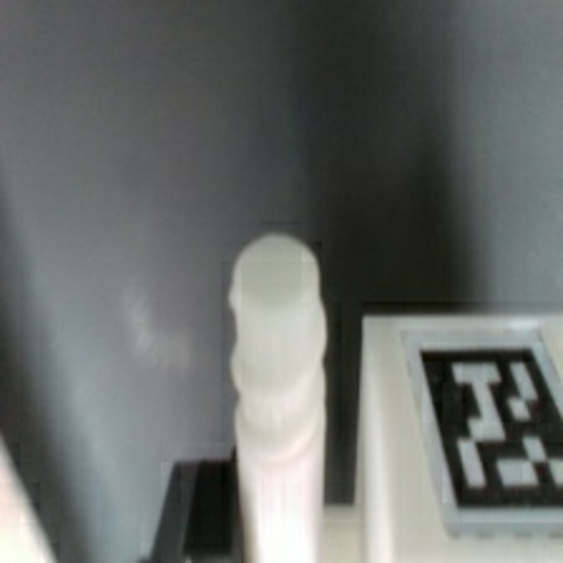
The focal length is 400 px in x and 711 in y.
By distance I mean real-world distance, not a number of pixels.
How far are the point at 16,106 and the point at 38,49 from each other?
1.2 cm

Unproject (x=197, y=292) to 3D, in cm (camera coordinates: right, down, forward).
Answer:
(-2.6, 0.3, 11.9)

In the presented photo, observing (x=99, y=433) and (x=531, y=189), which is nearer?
(x=531, y=189)

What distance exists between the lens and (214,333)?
0.123 meters

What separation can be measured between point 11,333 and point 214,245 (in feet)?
0.228

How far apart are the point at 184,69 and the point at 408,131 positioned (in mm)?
57

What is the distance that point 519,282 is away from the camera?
0.375 ft

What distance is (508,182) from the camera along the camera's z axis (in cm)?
10.5

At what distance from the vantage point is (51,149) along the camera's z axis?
0.351ft

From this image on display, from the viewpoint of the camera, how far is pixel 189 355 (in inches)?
4.95

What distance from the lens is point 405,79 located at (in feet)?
0.321

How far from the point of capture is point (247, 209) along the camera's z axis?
11.0 centimetres

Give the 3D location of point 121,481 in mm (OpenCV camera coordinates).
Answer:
(-59, 41, 144)

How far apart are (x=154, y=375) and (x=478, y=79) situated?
10.5 cm

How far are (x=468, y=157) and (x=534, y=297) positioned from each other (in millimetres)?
34

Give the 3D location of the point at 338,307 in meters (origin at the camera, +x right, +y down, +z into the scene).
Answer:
(0.016, 0.005, 0.119)

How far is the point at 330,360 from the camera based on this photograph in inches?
4.89

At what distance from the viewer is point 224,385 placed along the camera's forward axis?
12.9 cm

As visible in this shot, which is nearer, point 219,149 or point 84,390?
point 219,149

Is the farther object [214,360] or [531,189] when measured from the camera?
[214,360]

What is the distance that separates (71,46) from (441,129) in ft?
0.306
